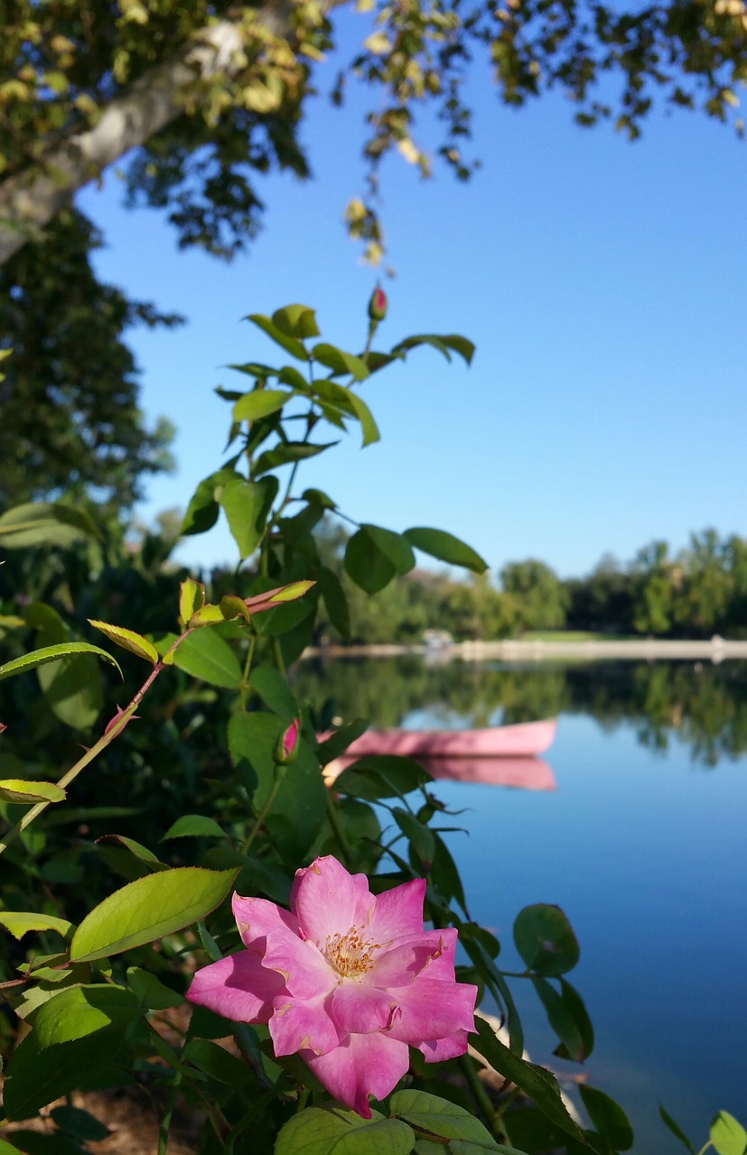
- Jaw opening for the pink rose flower near (345, 982)? No need to be exact. Don't use digits.
- seven centimetres
- Jaw opening for the rose petal near (361, 1068)? No need to be exact. Don't use digits.
- three centimetres
- Looking at this picture, how long is the green leaf near (149, 910)? No need to be exact. Don't use digits.
- six centimetres
